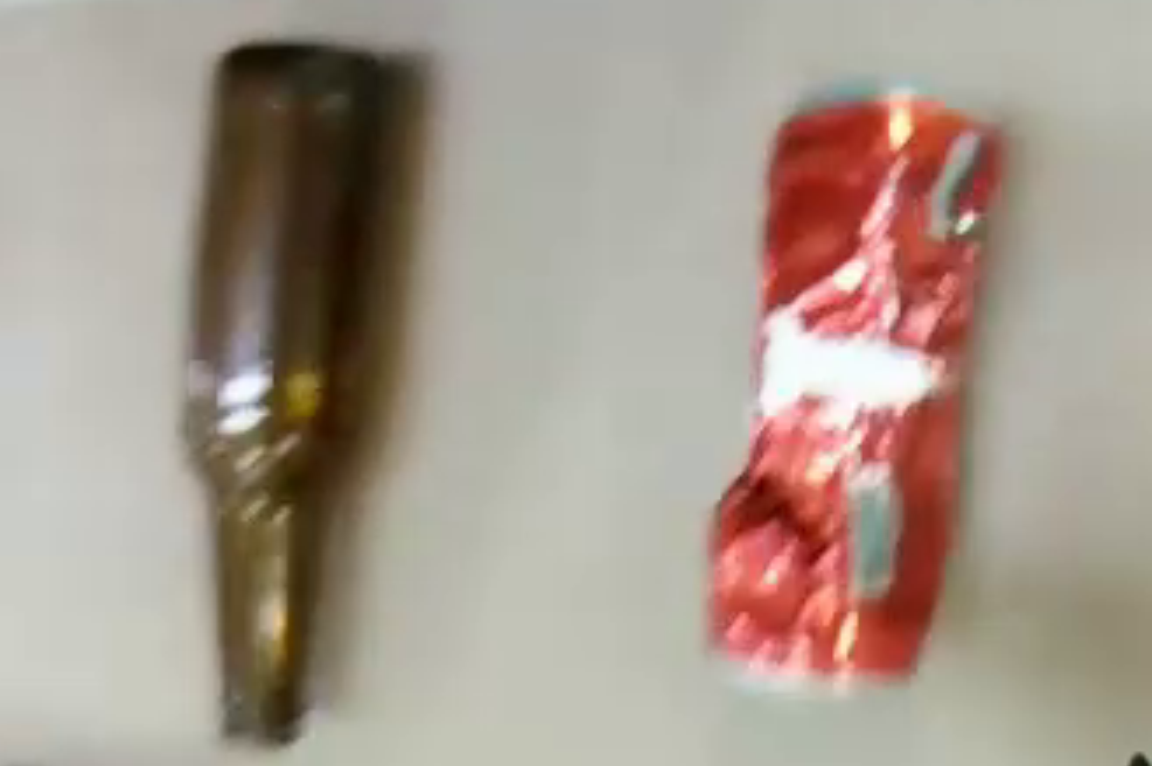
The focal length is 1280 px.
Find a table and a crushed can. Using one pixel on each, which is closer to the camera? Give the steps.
Table: pixel (516, 536), depth ~ 35.2 cm
Crushed can: pixel (852, 435), depth ~ 27.6 cm
Depths: 27.6 < 35.2
Answer: crushed can
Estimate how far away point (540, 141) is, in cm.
33.9
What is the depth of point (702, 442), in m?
0.33
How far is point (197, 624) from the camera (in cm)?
39.2
